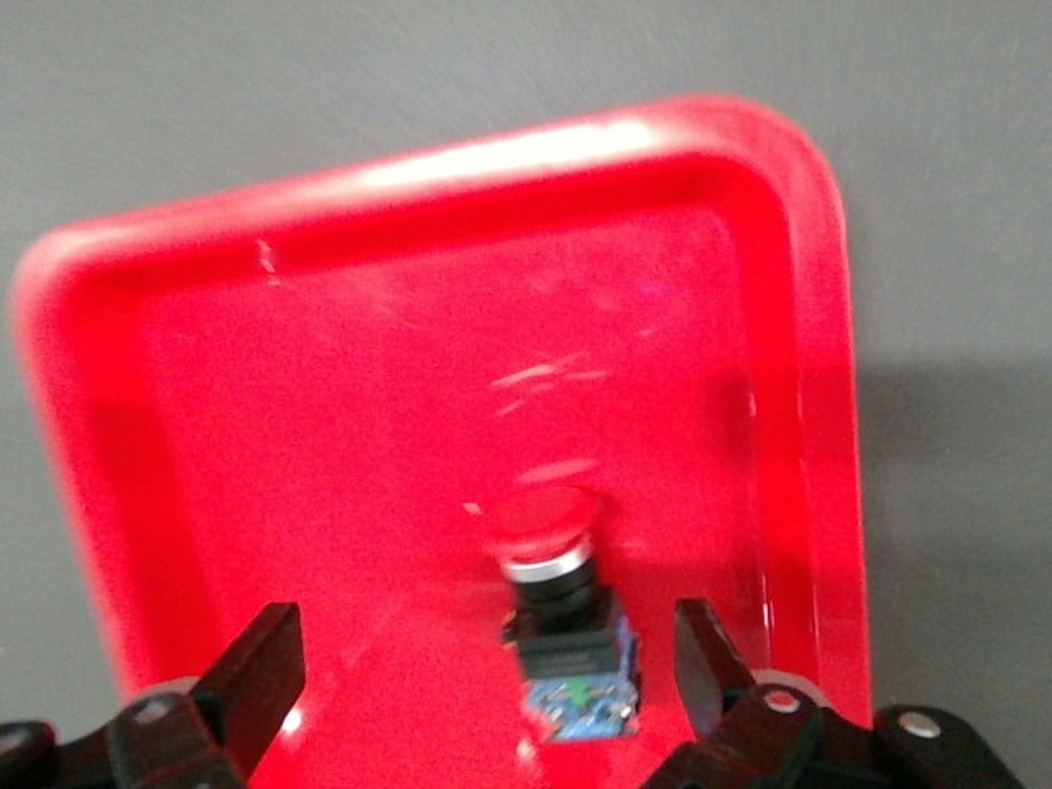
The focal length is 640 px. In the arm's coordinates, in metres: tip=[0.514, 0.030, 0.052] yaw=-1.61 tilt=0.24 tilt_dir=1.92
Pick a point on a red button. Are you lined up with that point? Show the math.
Red button: at (559, 600)
Where the gripper would land: (522, 581)
Gap right in the picture ≈ 0.011 m
Gap up in the picture ≈ -0.006 m
Picture right, in the arm's axes = (cos(yaw), sin(yaw)) = (cos(-1.61), sin(-1.61)) = (-0.039, -0.999)
Picture up, in the arm's axes = (-sin(yaw), cos(yaw)) = (0.999, -0.039)
Move = gap right * picture right + gap up * picture up = 0.011 * (-0.039, -0.999) + (-0.006) * (0.999, -0.039) = (-0.006, -0.011) m
New position = tip + move = (0.514, 0.030) + (-0.006, -0.011) = (0.508, 0.019) m
Length of the move = sqrt((-0.006)^2 + (-0.011)^2) = 0.013 m
Lined up (within 0.02 m)? 0.013 < 0.02, so yes
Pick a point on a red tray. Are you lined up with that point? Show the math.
Red tray: at (329, 378)
Where the gripper would land: (522, 581)
Gap right in the picture ≈ -0.075 m
Gap up in the picture ≈ 0.059 m
Picture right, in the arm's axes = (cos(yaw), sin(yaw)) = (cos(-1.61), sin(-1.61)) = (-0.039, -0.999)
Picture up, in the arm's axes = (-sin(yaw), cos(yaw)) = (0.999, -0.039)
Move = gap right * picture right + gap up * picture up = -0.075 * (-0.039, -0.999) + 0.059 * (0.999, -0.039) = (0.062, 0.073) m
New position = tip + move = (0.514, 0.030) + (0.062, 0.073) = (0.576, 0.103) m
Length of the move = sqrt(0.062^2 + 0.073^2) = 0.096 m
Lined up (within 0.02 m)? 0.096 >= 0.02, so no
